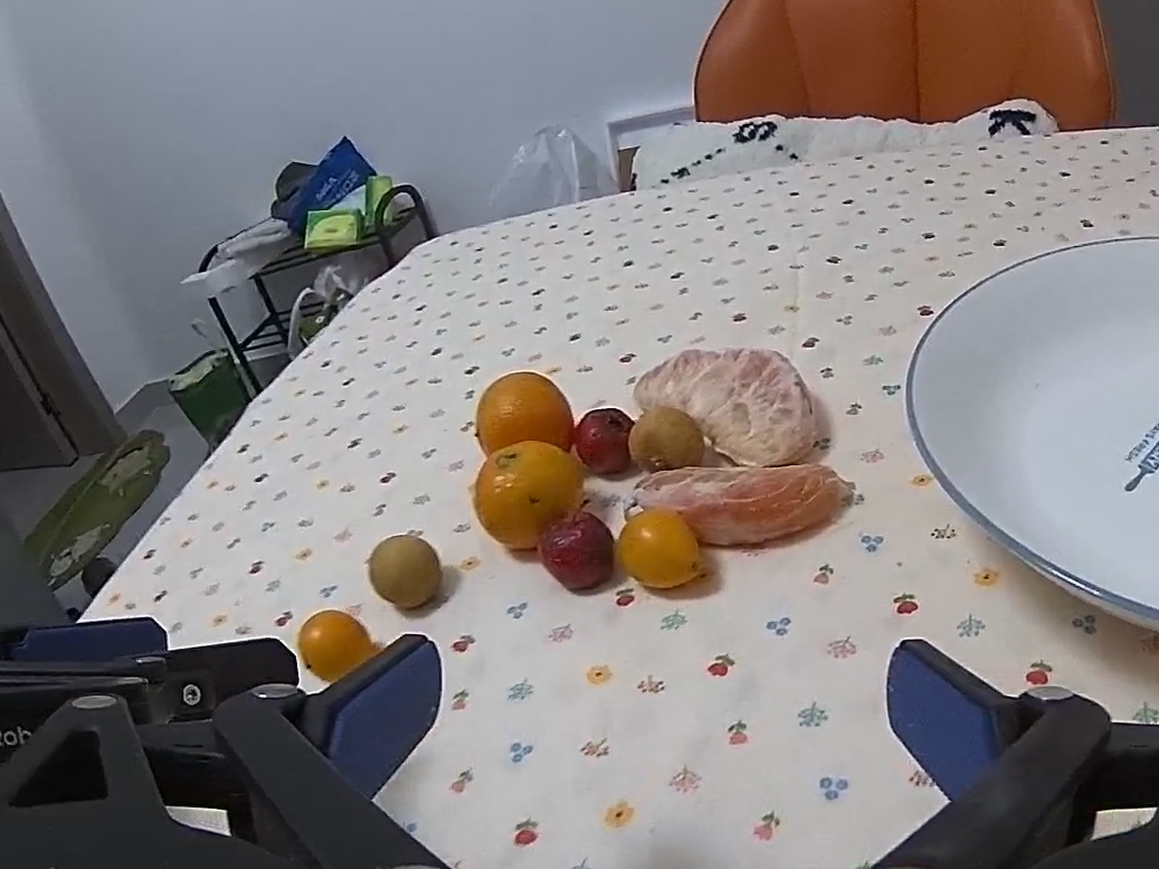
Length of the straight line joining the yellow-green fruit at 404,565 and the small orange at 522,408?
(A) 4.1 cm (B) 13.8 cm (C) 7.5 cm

C

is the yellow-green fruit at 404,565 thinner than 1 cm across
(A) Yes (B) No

B

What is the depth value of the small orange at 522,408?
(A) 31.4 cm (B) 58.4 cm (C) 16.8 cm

A

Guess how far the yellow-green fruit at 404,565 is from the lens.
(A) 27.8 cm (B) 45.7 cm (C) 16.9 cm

A

